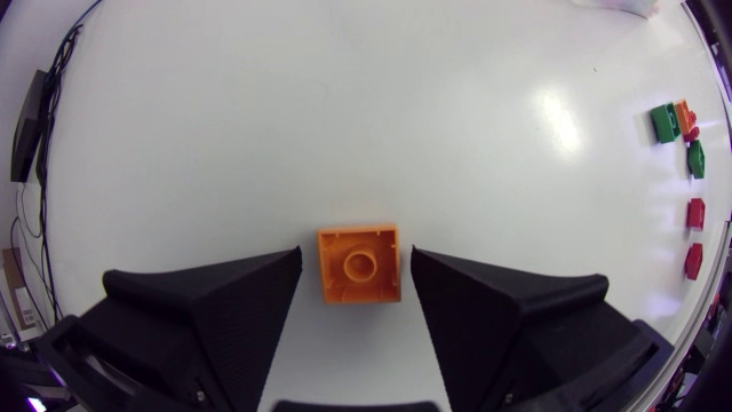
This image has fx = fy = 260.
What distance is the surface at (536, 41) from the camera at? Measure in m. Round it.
approximately 0.12m
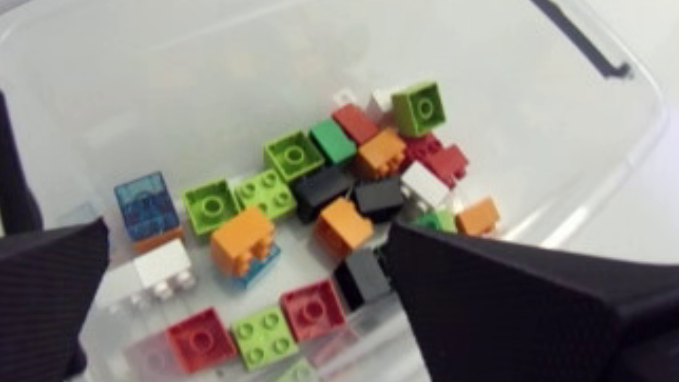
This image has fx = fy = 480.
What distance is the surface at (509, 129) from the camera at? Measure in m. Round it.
approximately 0.31m
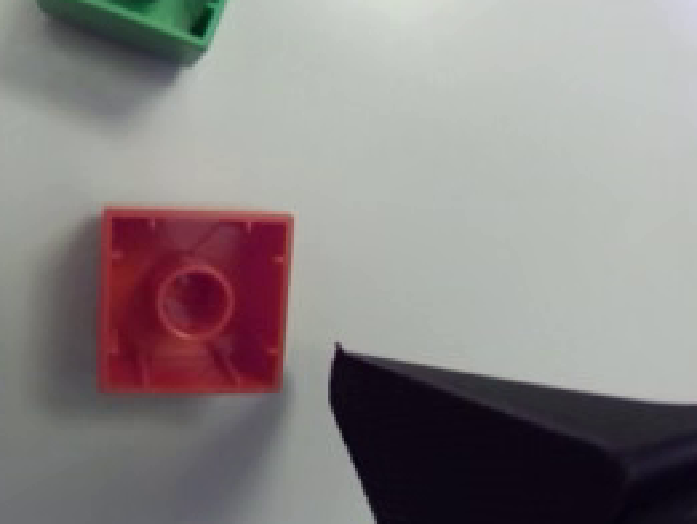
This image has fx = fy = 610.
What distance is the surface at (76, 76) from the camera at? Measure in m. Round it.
approximately 0.10m
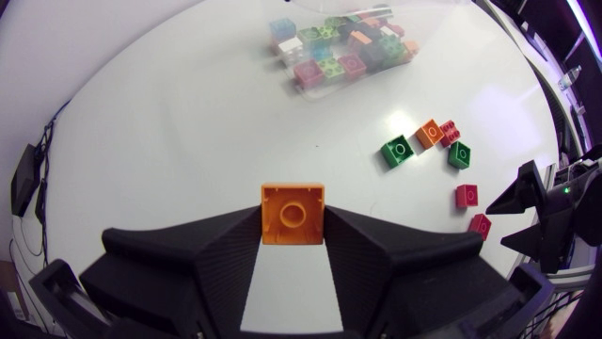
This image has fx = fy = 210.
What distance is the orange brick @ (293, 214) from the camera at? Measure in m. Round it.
approximately 0.11m
